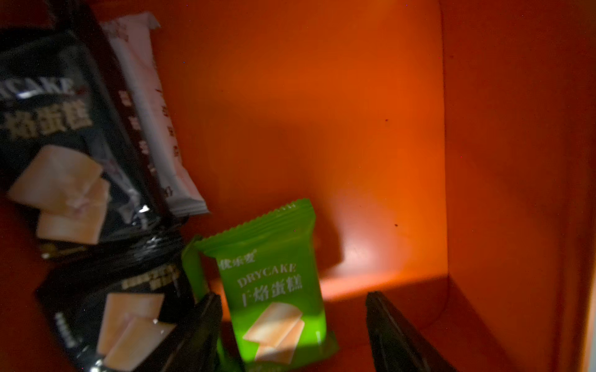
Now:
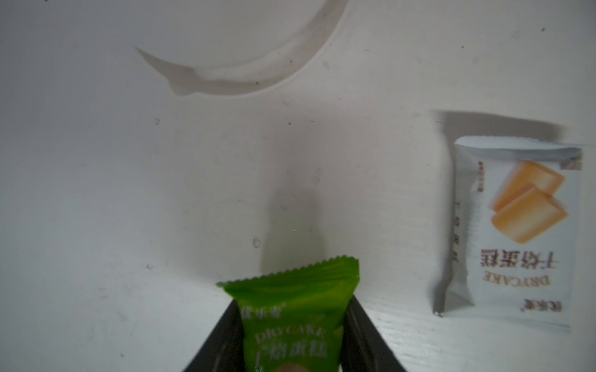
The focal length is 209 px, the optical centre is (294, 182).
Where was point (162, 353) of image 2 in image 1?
out of view
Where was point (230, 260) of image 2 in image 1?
out of view
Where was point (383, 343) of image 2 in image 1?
on the gripper
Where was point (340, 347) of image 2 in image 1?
moved
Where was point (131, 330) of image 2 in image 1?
out of view
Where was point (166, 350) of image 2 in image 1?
out of view
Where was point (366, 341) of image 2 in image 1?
on the gripper
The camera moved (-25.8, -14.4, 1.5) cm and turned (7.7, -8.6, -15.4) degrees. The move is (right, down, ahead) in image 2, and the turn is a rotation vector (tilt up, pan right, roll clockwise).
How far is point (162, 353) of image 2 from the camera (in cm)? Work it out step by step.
Match in image 1: out of view, so can't triangulate
Depth by eye ≈ 11.9 cm
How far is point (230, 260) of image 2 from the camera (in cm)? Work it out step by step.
Match in image 1: out of view, so can't triangulate
Depth by eye ≈ 11.4 cm
